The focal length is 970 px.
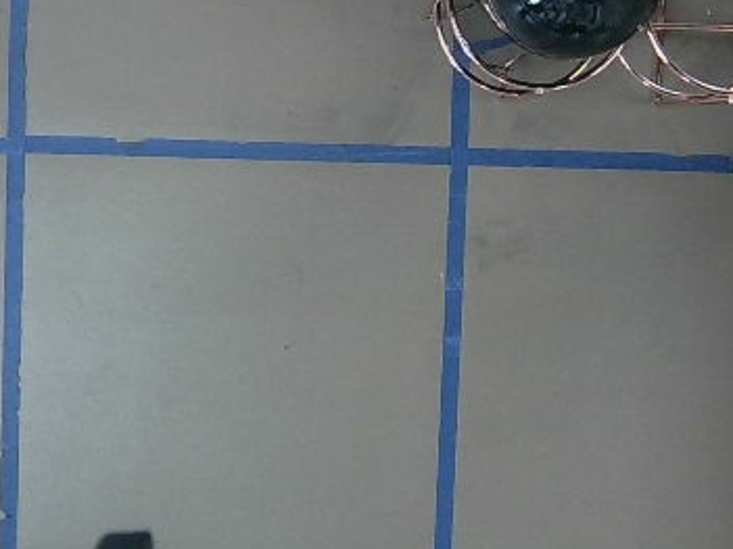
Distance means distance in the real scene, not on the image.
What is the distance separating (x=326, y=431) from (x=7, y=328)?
18.6 centimetres

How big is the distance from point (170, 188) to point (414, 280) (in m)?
0.145

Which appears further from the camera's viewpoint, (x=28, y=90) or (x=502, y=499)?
(x=502, y=499)

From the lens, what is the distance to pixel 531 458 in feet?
1.832

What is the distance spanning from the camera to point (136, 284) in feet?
1.780

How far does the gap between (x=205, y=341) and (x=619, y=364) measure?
23.2 centimetres

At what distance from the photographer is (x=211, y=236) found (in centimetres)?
53.9

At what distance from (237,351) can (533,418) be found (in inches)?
6.72

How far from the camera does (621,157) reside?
1.760ft

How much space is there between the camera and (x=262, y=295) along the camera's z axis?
0.544 meters

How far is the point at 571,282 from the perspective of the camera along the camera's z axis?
54.6 cm

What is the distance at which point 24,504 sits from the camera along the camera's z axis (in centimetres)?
55.8

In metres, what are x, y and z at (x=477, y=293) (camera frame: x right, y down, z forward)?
(0.062, 0.010, 0.546)

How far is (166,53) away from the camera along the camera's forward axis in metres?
0.525

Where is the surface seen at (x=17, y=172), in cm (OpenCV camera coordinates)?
(-19.2, -5.6, 53.3)

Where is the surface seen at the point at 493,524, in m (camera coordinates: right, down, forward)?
(0.072, 0.141, 0.563)

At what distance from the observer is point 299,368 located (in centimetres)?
55.0

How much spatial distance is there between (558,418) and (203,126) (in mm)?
257

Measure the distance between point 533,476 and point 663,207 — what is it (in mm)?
168
